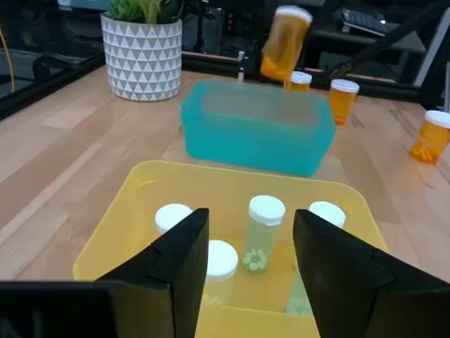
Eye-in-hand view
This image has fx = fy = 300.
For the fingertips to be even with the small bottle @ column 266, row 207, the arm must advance 0.108 m.
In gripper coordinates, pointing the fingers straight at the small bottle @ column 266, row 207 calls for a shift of 0.021 m to the right and 0.046 m down.
